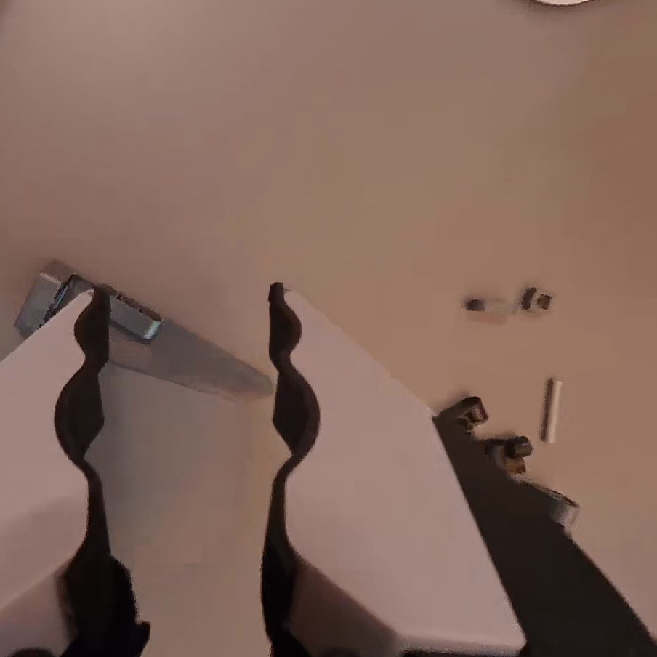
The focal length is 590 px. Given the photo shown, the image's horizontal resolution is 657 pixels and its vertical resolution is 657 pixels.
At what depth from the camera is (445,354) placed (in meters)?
0.224

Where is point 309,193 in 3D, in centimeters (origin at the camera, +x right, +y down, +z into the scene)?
(-1.0, -4.4, 20.1)

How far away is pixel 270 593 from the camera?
19.5cm

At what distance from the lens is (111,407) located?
186 millimetres

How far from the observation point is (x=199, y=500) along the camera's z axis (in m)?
0.200

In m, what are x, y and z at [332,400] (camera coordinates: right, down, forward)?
(-0.001, 0.012, 0.099)

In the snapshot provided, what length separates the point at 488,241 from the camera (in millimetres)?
224

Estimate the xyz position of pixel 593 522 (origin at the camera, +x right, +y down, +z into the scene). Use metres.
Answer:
(0.095, 0.075, 0.252)

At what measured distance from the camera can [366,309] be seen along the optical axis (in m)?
0.213

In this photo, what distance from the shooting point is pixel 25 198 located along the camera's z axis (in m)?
0.170

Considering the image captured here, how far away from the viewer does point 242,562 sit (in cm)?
20.8

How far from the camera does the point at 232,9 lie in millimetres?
186
